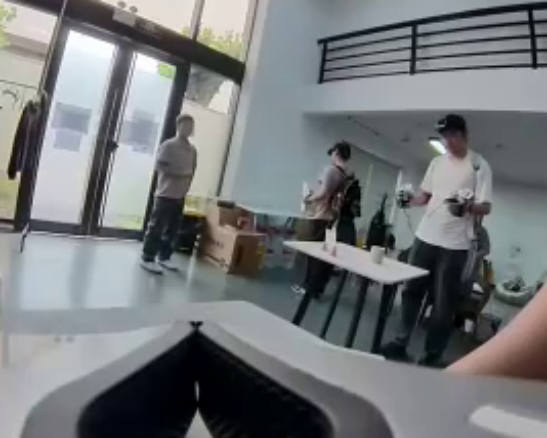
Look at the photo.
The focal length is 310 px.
depth at pixel (99, 72): 9.0 feet
pixel (453, 54) range from camera: 11.3 feet
lens-to-pixel (265, 177) distance: 14.5 feet
pixel (19, 250) depth from viewpoint: 7.1 feet
